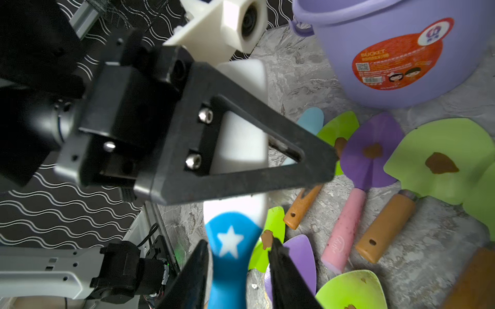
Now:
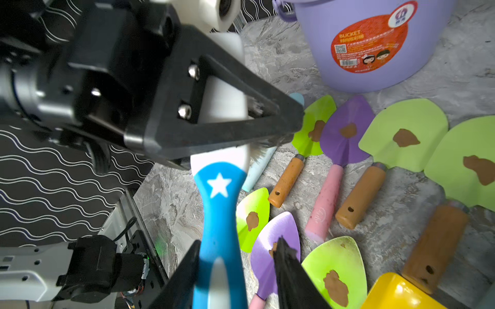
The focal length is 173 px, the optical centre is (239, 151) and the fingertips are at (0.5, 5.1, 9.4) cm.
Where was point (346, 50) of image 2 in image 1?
[369, 68]
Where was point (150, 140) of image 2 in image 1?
[157, 194]
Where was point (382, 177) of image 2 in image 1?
[411, 208]
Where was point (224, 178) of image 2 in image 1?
[236, 234]
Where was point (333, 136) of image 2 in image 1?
[355, 156]
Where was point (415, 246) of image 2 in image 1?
[450, 292]
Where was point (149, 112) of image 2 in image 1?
[157, 165]
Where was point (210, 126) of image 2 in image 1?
[220, 177]
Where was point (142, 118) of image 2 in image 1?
[150, 170]
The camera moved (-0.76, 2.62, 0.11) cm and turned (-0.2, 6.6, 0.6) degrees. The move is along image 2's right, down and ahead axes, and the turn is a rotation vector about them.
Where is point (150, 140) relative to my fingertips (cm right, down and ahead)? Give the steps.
In image 1: (157, 194)
Lens distortion: small
Without the rotation = (157, 194) rotated by (0.2, -6.6, -0.6) degrees = (132, 197)
Parallax in y = 197 - 140 = 57 px
Pixels from centre = 197 - 151 = 46 px
Depth = (focal length * move down - pixels from centre * move ahead) / parallax = (173 * 2.62 - 46 * 0.11) / 57 = (453.26 - 5.06) / 57 = 448.2 / 57 = 7.9 cm
Right of the camera = (x - centre x) * depth / focal length = (150 - 239) * 7.9 / 173 = -4.1 cm
Down from the camera = (y - centre y) * depth / focal length = (140 - 151) * 7.9 / 173 = -0.5 cm
Offset = (right, down, depth) - fingertips = (-4.1, -0.5, 7.9) - (0.5, 5.1, 9.4) = (-4.6, -5.6, -1.5) cm
Between the fingers? no
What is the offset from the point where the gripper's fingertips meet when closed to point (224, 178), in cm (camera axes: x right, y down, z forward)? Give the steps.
In image 1: (236, 234)
Lens distortion: small
Without the rotation = (236, 234) rotated by (0.2, -6.6, -0.6) degrees = (217, 234)
Parallax in y = 234 - 178 = 56 px
Pixels from centre = 234 - 151 = 83 px
Depth = (focal length * move down - pixels from centre * move ahead) / parallax = (173 * 2.62 - 83 * 0.11) / 56 = (453.26 - 9.13) / 56 = 444.13 / 56 = 7.9 cm
Right of the camera = (x - centre x) * depth / focal length = (224 - 239) * 7.9 / 173 = -0.7 cm
Down from the camera = (y - centre y) * depth / focal length = (178 - 151) * 7.9 / 173 = 1.2 cm
Offset = (right, down, depth) - fingertips = (-0.7, 1.2, 7.9) - (0.5, 5.1, 9.4) = (-1.2, -3.9, -1.5) cm
Between the fingers? no
